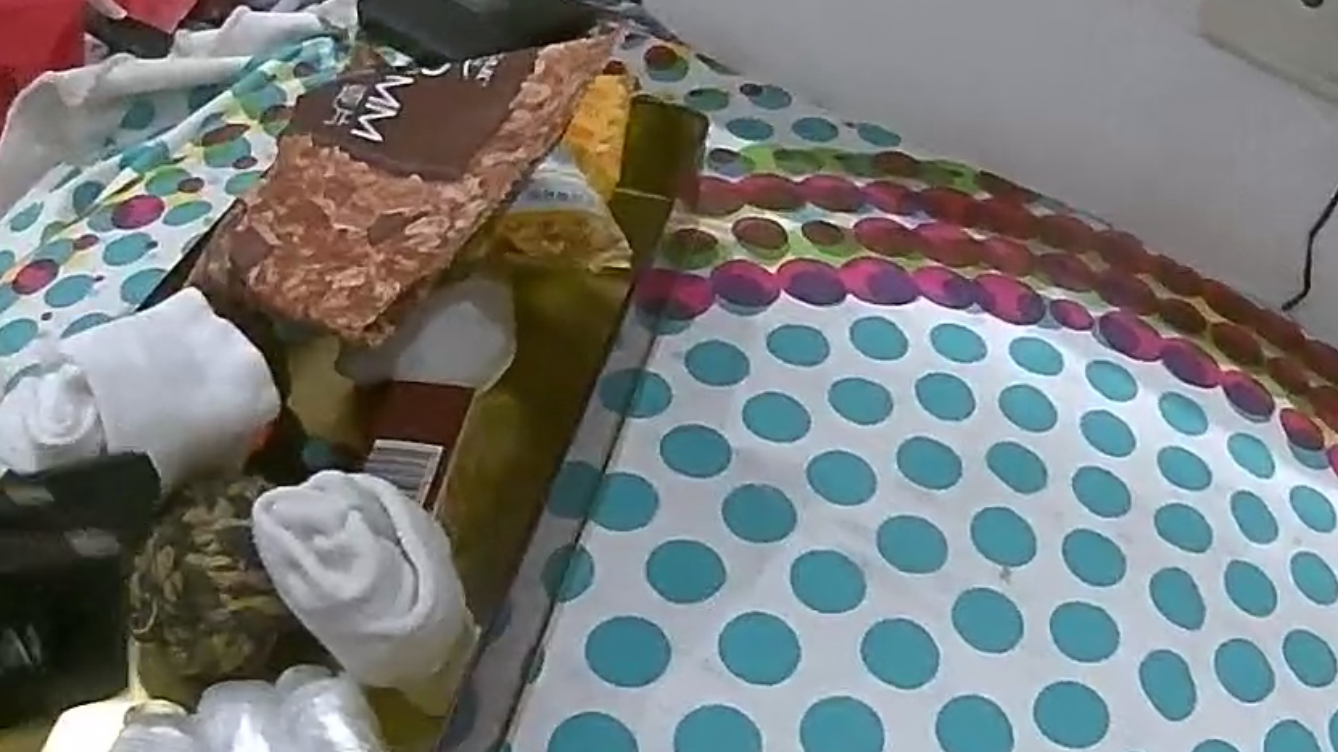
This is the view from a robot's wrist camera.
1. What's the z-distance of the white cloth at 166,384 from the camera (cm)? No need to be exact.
Around 23 cm.
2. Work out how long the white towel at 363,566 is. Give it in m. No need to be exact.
around 0.06 m
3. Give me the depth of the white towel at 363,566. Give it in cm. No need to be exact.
It's 22 cm away.
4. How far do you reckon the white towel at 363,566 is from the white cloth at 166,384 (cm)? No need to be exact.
I get 8 cm.
